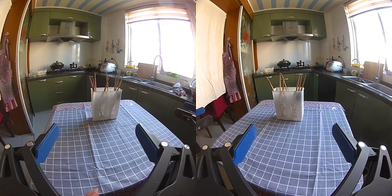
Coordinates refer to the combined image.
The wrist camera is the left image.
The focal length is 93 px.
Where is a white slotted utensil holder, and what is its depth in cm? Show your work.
Position in the image: (106, 104)
Edges: (91, 104), (119, 103)
Size in pixels = sqrt((119 - 91)^2 + (104 - 103)^2) = 28 px
True size ≈ 13.8 cm
Distance from the camera = focal length * true size / size in pixels = 93 * 13.8 / 28 = 45.8 cm
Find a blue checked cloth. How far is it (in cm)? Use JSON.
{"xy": [100, 144], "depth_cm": 31.7}
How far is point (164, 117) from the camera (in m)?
0.783
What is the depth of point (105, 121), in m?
0.464
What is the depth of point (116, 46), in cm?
180.6
